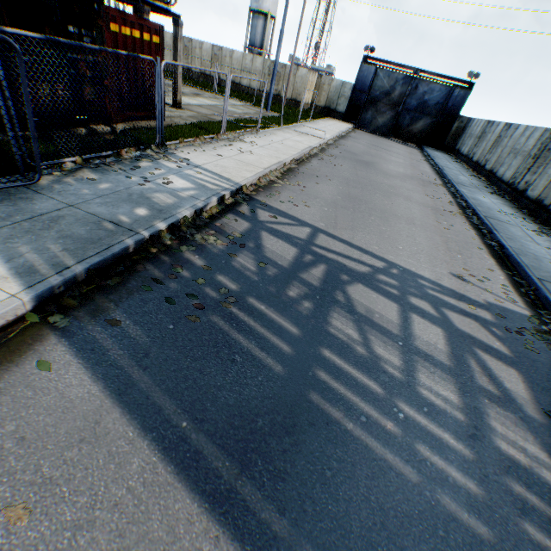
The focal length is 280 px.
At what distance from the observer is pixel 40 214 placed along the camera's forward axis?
4.29m

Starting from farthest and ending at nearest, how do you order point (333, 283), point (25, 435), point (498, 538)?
point (333, 283)
point (498, 538)
point (25, 435)

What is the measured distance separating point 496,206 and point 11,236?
16564 mm

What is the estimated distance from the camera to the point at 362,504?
7.71 feet

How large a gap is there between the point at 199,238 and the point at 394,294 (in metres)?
3.78

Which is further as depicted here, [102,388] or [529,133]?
[529,133]

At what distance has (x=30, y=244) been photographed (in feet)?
12.2

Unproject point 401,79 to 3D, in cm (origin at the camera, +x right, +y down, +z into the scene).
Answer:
(1290, -2004, 2819)

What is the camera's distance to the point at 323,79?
99.5 ft

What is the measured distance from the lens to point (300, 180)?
966 cm

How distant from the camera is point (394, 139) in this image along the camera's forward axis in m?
30.6

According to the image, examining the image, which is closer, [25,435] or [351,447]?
[25,435]

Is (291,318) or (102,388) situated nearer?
(102,388)

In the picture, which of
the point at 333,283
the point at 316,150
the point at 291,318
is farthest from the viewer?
the point at 316,150

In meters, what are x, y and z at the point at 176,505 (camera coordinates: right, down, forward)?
(-0.75, 1.73, 2.07)

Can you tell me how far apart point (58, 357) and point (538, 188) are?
1811cm

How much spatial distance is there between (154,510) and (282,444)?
1.12m

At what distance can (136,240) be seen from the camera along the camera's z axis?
4320 mm

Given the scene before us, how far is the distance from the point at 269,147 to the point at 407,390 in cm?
1101

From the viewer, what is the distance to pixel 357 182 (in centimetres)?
1116

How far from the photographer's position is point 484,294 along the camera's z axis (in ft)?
19.3

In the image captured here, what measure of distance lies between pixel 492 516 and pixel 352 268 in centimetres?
385

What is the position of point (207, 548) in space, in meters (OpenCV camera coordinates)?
(-0.47, 1.92, 1.93)
